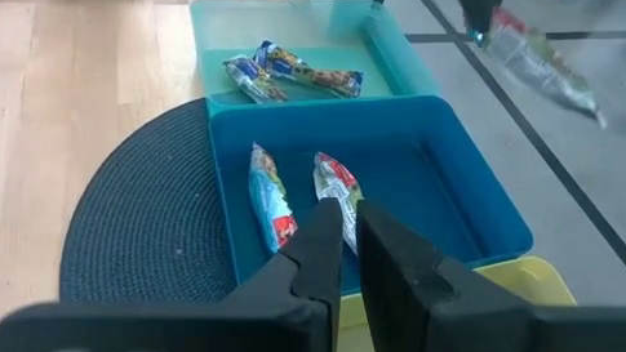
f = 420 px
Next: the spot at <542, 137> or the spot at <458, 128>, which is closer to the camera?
the spot at <458, 128>

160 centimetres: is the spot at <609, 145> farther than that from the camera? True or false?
true

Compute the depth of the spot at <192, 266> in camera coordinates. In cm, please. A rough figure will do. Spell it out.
thirty-seven centimetres

